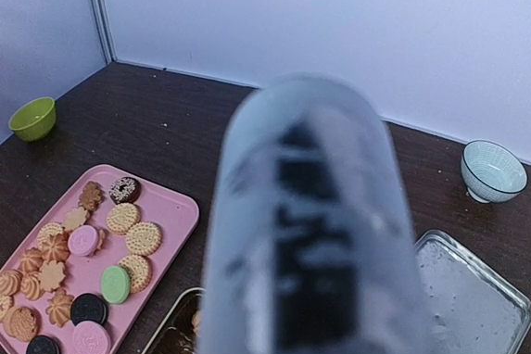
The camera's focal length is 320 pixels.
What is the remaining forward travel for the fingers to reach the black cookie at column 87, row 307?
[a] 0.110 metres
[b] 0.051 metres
[a]
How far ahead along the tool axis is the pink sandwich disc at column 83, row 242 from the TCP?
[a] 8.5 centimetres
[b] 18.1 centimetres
[b]
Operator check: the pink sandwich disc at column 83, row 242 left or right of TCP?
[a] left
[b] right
[a]
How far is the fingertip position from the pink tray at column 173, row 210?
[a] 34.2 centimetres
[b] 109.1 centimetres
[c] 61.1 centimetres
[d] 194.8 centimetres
[a]
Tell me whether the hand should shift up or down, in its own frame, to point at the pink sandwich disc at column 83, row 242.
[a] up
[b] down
[b]
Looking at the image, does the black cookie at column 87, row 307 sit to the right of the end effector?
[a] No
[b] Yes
[a]
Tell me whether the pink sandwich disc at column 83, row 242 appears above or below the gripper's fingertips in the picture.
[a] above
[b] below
[a]
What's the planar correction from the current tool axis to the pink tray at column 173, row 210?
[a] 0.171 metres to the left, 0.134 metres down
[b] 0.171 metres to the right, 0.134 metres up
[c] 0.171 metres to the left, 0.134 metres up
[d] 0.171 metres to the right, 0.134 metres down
[a]
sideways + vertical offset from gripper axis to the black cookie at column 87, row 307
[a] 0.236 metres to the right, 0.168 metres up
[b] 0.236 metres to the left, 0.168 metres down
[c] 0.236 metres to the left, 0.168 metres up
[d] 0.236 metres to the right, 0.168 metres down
[b]
